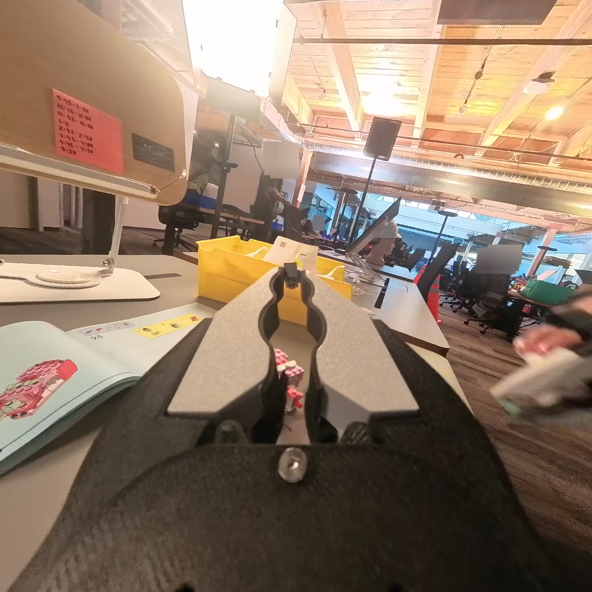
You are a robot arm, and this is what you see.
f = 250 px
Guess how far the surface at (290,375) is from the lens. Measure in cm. It's 23.1 centimeters away.
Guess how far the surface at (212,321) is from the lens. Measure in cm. It's 9.4 centimeters away.
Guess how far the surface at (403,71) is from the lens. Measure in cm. It's 376.1 centimeters away.
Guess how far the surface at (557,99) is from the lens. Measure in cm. It's 349.3 centimeters away.
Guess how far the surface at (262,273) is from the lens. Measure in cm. It's 43.1 centimeters away.
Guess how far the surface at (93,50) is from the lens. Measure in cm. It's 34.2 centimeters away.
